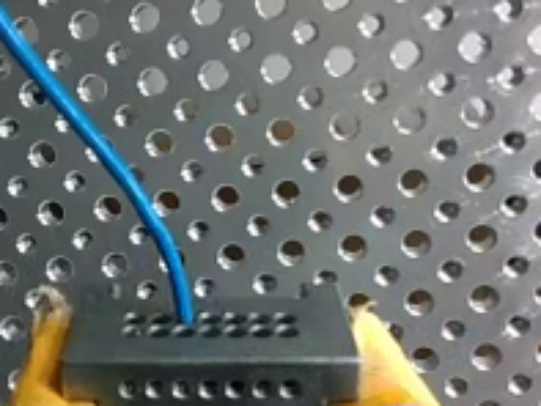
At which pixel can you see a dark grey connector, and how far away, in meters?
[215, 363], 0.122 meters

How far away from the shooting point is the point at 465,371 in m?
0.281

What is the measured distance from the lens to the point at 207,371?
0.400ft

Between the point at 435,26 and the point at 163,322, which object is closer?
the point at 163,322

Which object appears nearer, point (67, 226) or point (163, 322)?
point (163, 322)

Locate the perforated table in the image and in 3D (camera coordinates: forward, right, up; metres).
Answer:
(501, 152), at (0.267, 0.072, 0.016)

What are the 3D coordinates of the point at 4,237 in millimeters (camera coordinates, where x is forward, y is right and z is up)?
(279, -92, -12)

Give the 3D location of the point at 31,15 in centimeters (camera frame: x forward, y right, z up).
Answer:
(26.3, -7.7, 6.1)

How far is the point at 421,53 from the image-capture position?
0.263 meters

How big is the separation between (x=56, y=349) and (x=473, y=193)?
171mm

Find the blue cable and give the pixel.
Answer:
[50, 94]

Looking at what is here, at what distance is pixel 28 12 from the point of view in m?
0.263

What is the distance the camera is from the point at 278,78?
0.879ft

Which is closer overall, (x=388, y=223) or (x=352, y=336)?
(x=352, y=336)

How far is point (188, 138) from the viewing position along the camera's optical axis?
10.62 inches

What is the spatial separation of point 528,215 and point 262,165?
8.6cm

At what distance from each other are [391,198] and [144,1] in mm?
101

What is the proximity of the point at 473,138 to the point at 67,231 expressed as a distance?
13.6cm

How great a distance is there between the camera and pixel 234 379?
0.401 feet

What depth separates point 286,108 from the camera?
10.50 inches
